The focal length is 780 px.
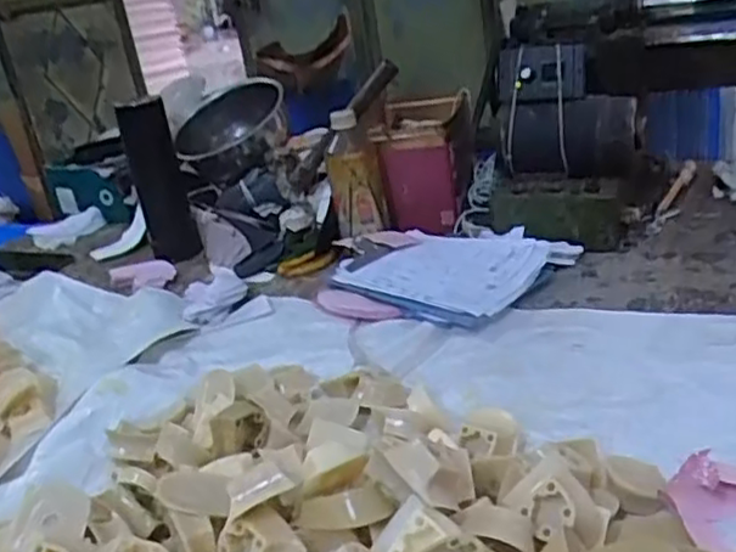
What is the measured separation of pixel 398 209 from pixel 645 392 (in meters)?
0.447

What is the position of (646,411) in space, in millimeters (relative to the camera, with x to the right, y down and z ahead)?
(220, 107, 608)

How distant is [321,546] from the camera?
1.437ft

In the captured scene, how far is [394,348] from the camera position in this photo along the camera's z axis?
2.417 ft

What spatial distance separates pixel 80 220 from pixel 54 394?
612mm

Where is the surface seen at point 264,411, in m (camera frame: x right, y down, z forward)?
(-0.076, 0.100, 0.583)

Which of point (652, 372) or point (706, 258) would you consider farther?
point (706, 258)

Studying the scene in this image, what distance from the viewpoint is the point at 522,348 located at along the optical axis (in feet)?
2.332

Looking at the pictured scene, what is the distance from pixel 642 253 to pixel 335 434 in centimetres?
45.0

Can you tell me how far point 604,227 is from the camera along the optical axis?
879 millimetres

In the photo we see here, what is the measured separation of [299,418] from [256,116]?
0.634 m

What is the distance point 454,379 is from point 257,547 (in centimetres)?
27.6

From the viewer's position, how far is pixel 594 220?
878 millimetres

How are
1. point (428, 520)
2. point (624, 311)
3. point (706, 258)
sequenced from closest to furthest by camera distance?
1. point (428, 520)
2. point (624, 311)
3. point (706, 258)

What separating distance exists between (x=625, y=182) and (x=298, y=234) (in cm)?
41.9

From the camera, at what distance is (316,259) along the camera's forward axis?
98.6 cm

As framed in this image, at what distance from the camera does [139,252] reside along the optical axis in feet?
3.676

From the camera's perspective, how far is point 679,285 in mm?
794

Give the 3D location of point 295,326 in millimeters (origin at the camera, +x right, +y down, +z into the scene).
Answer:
(-77, 54, 839)

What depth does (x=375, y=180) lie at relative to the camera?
0.941m

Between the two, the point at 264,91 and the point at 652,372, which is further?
the point at 264,91

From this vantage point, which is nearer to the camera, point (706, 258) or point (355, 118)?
point (706, 258)

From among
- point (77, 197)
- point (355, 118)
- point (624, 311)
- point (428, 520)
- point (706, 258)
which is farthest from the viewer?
point (77, 197)
